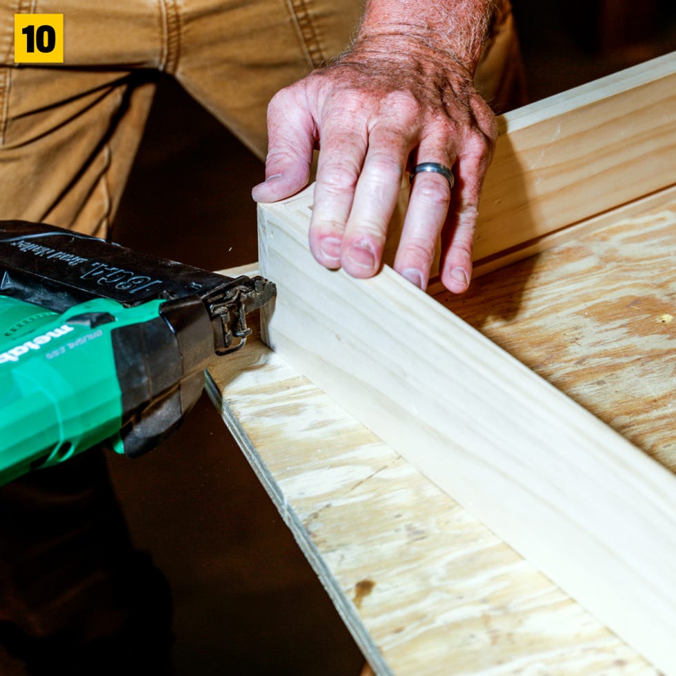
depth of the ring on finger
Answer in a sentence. The ring on finger is at a depth of 58.5 cm.
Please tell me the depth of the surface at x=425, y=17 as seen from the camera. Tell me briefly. The depth at the surface at x=425, y=17 is 71.1 cm.
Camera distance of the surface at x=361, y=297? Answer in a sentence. Along the camera's viewing axis, the surface at x=361, y=297 is 53.1 cm out.
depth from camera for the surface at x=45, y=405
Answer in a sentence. The surface at x=45, y=405 has a depth from the camera of 49.8 cm.
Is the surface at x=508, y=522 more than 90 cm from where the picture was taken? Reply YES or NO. NO.
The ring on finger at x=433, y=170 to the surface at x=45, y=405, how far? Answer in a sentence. The distance from the ring on finger at x=433, y=170 to the surface at x=45, y=405 is 22.4 cm.
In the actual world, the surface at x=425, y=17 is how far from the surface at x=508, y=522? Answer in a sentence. The distance from the surface at x=425, y=17 to the surface at x=508, y=522 is 34.3 cm.
